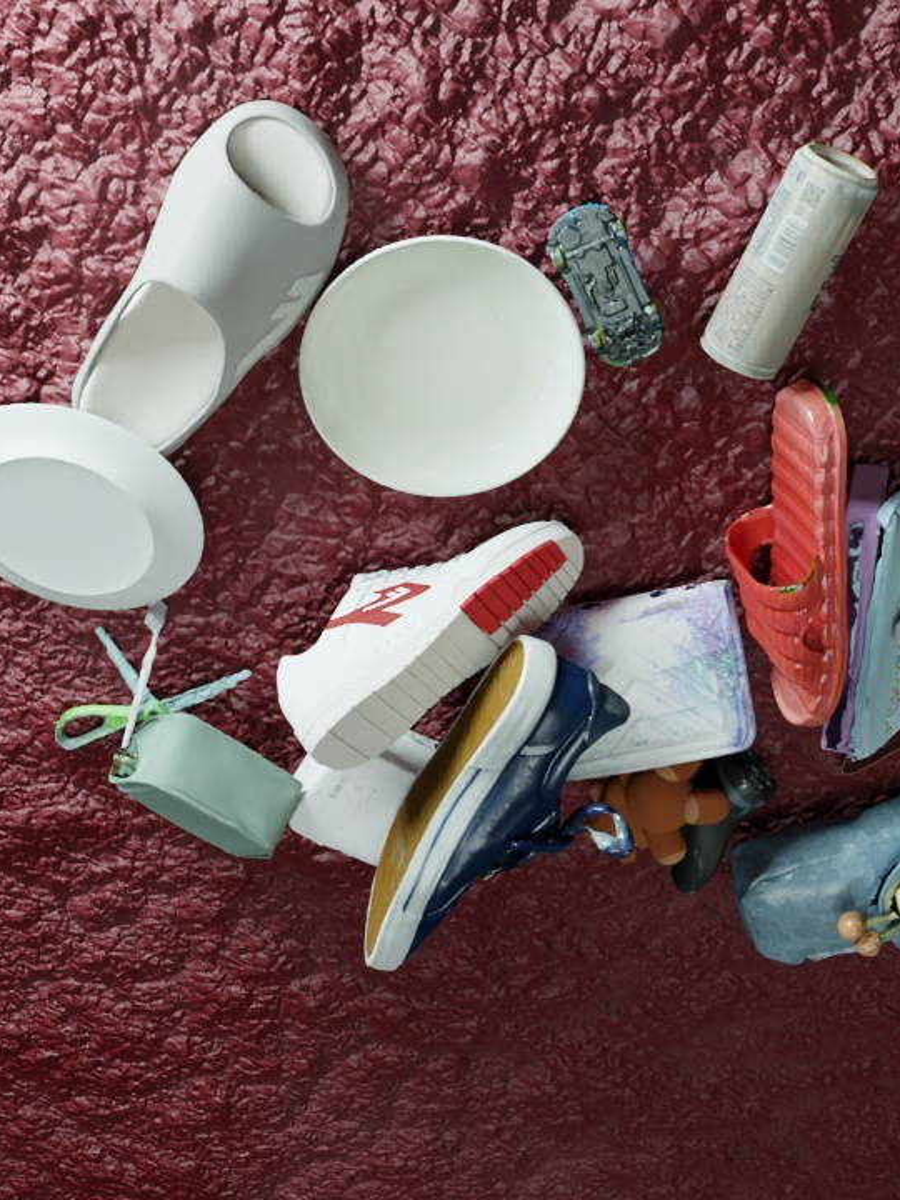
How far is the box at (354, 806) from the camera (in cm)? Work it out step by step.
Edges: (412, 730), (347, 856)
Physical size parallel to the image plane ≈ 11.0 cm
Size in pixels = sqrt((412 - 347)^2 + (856 - 730)^2) = 142 px
Focal length ≈ 1530 px
Depth = focal length * physical size / size in pixels = 1530 * 11.0 / 142 = 118.5 cm
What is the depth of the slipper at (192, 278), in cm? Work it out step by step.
Edges: (304, 117), (143, 440)
Physical size parallel to the image plane ≈ 22.4 cm
Size in pixels = sqrt((304 - 143)^2 + (440 - 117)^2) = 361 px
Depth = focal length * physical size / size in pixels = 1530 * 22.4 / 361 = 94.9 cm
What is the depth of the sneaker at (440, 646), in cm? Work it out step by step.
Edges: (293, 734), (559, 521)
Physical size parallel to the image plane ≈ 23.9 cm
Size in pixels = sqrt((559 - 293)^2 + (734 - 521)^2) = 341 px
Depth = focal length * physical size / size in pixels = 1530 * 23.9 / 341 = 107.2 cm
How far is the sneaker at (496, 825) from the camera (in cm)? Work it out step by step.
Edges: (587, 668), (386, 971)
Physical size parallel to the image plane ≈ 25.9 cm
Size in pixels = sqrt((587 - 386)^2 + (971 - 668)^2) = 364 px
Depth = focal length * physical size / size in pixels = 1530 * 25.9 / 364 = 108.9 cm
